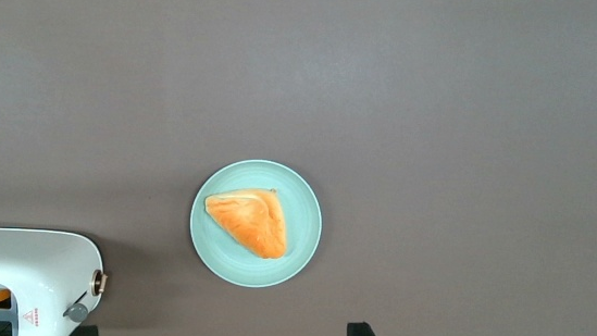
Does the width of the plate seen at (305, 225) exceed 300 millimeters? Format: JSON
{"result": false}
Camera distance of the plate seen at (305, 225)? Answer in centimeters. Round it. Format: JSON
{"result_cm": 65}
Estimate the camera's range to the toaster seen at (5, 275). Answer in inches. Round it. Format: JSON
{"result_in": 20}
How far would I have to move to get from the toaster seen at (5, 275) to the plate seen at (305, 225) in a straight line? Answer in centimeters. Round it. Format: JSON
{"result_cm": 41}
